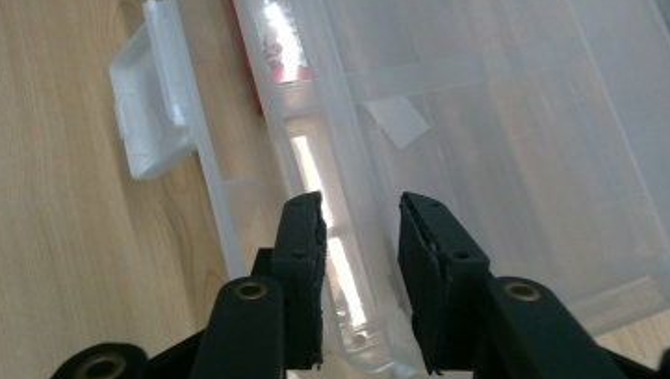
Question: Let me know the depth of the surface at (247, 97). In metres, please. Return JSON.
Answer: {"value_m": 0.279}

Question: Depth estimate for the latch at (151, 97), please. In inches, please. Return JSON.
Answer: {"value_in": 7.9}

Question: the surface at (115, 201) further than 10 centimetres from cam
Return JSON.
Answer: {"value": true}

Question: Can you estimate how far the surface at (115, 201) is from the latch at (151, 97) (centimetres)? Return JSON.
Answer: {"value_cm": 7.9}

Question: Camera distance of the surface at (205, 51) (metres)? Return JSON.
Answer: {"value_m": 0.281}

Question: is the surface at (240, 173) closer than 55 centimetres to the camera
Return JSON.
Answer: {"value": true}

